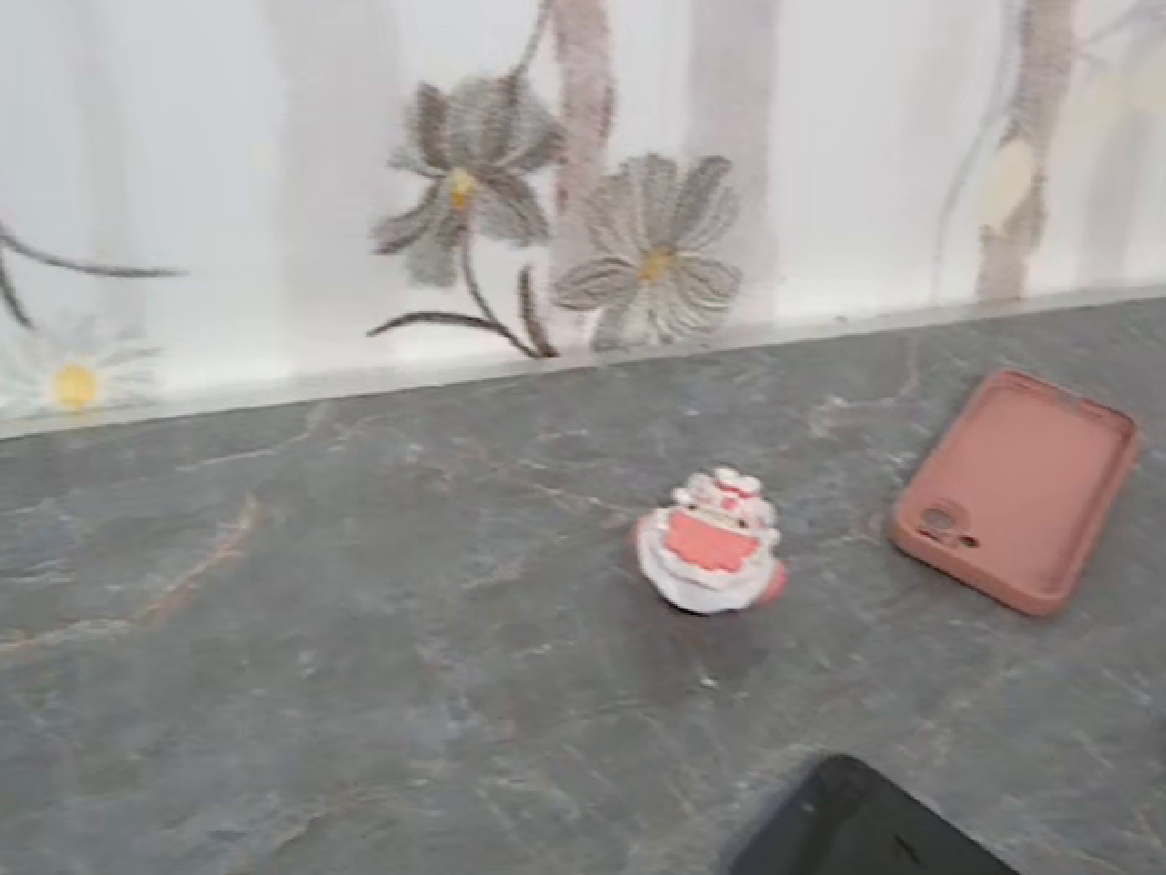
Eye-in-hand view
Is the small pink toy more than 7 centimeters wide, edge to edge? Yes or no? No.
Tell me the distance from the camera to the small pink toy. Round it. Depth: 45 centimeters.
